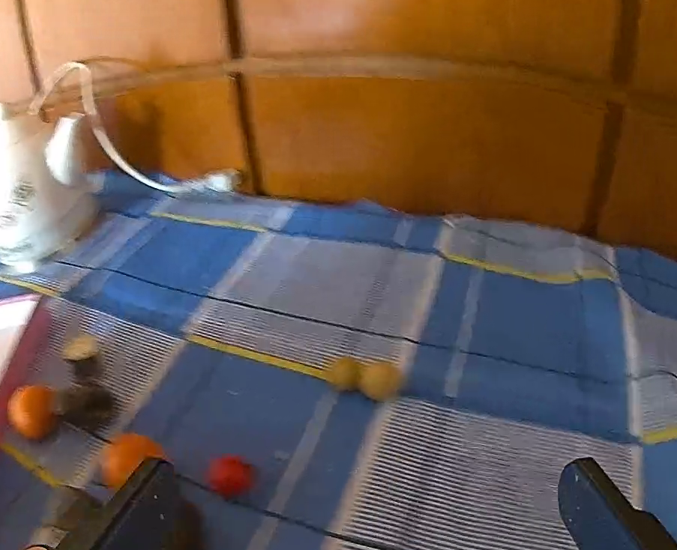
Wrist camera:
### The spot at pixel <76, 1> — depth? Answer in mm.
465mm

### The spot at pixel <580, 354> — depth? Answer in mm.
311mm

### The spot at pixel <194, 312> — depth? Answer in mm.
382mm

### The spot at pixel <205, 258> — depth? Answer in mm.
443mm

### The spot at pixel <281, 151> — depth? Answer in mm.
519mm

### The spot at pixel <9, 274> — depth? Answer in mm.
469mm

